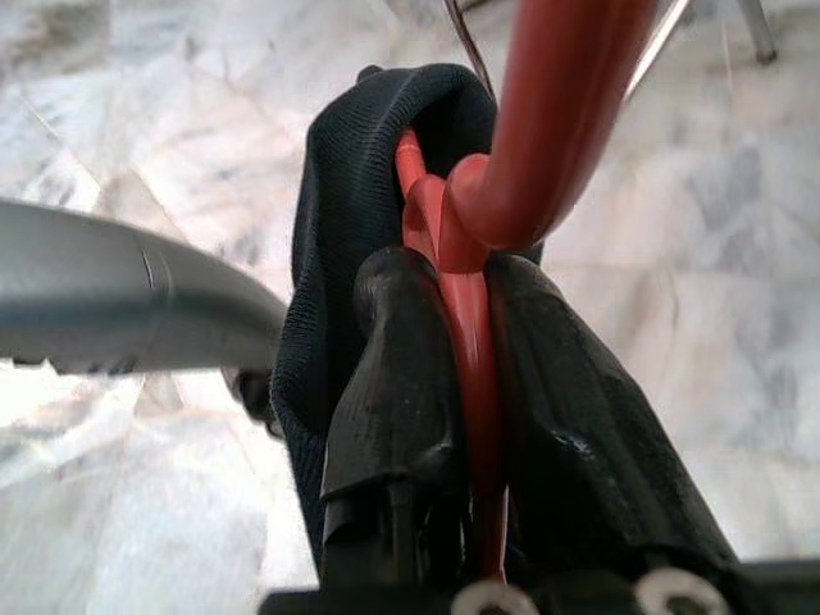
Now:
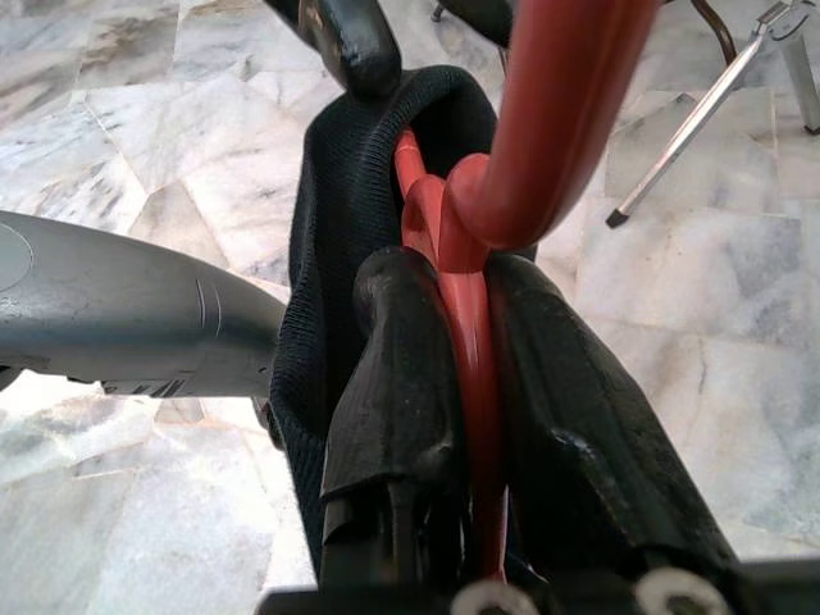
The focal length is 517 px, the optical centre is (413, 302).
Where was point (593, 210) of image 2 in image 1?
hidden
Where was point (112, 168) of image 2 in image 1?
[58, 163]
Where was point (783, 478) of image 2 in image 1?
[758, 399]
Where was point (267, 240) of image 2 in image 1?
[229, 221]
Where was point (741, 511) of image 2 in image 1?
[720, 436]
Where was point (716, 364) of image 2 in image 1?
[688, 298]
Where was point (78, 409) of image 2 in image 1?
[54, 413]
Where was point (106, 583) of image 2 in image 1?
[103, 580]
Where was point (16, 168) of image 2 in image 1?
out of view
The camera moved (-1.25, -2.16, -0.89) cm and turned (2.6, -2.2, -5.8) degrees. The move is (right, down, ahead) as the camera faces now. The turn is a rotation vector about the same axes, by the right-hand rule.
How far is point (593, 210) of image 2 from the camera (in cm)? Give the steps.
Same point in image 1: hidden, so can't triangulate
Depth: about 101.2 cm
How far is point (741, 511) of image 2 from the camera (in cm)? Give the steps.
Same point in image 1: (720, 436)
Lens distortion: small
With the camera's turn undone = (720, 436) rotated by (-2.6, 2.2, 5.8) degrees = (735, 498)
Disparity in y = 498 - 511 = -13 px
Pixels from centre = 498 - 302 = 196 px
Depth = (focal length * move down - pixels from centre * move ahead) / disparity = (517 * (-2.16) - 196 * (-0.89)) / (-13) = (-1116.72 - (-174.44)) / (-13) = -942.28 / (-13) = 72.5 cm
